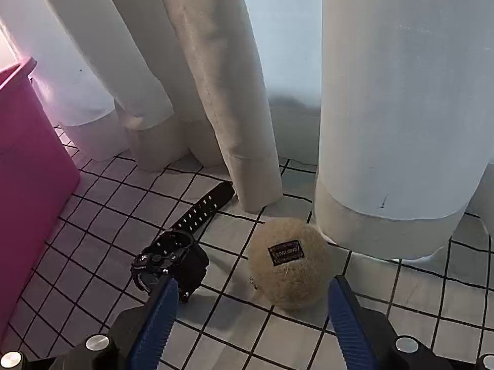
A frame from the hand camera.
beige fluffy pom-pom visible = YES
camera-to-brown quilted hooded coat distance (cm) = Can't see any brown quilted hooded coat
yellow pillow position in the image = No yellow pillow in view
